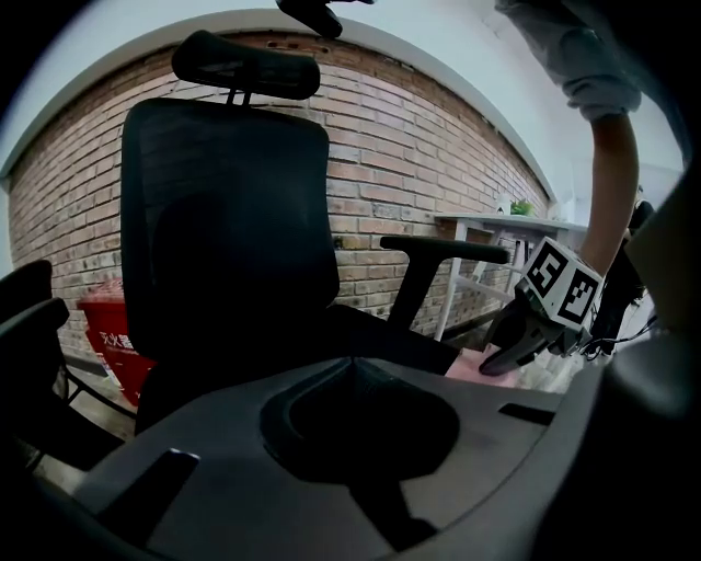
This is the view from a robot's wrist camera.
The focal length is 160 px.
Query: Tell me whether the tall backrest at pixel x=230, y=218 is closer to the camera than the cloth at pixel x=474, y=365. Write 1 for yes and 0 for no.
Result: 0
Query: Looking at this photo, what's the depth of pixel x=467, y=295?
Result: The depth is 95.6 cm.
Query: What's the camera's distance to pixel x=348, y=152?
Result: I'd estimate 48.0 cm.
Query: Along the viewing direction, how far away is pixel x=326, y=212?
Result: 41.2 cm, roughly.
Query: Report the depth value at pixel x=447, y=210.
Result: That's 69.5 cm.
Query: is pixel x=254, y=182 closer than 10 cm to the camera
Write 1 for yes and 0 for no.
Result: 0
